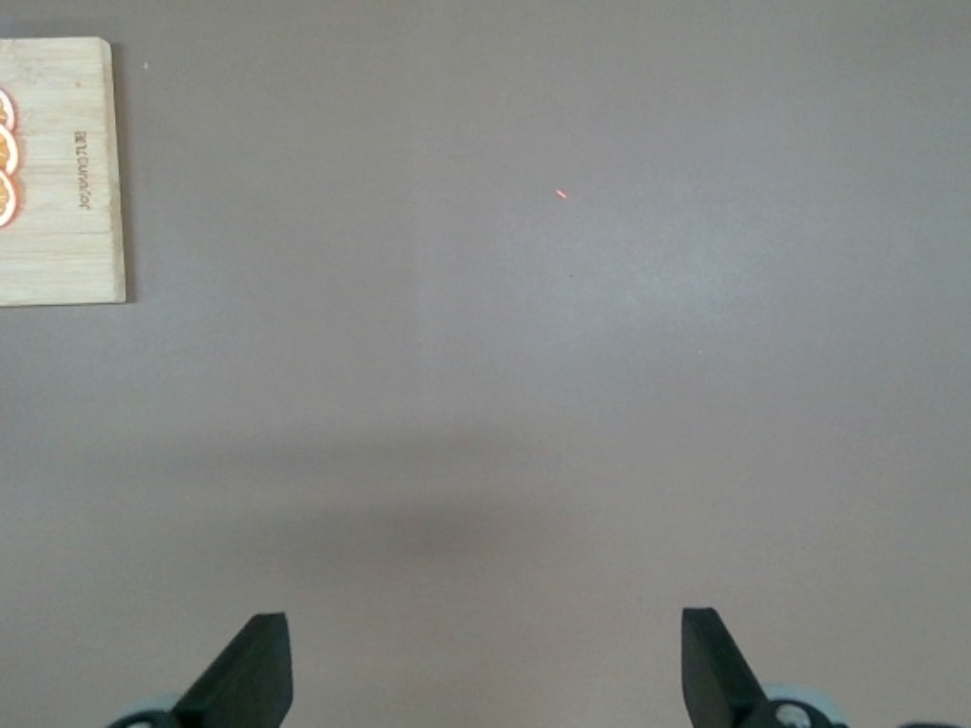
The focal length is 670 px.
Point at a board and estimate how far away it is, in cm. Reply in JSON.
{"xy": [50, 248], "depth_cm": 60.8}
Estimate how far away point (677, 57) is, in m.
0.60
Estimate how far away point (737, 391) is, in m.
0.63
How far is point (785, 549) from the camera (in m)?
0.64
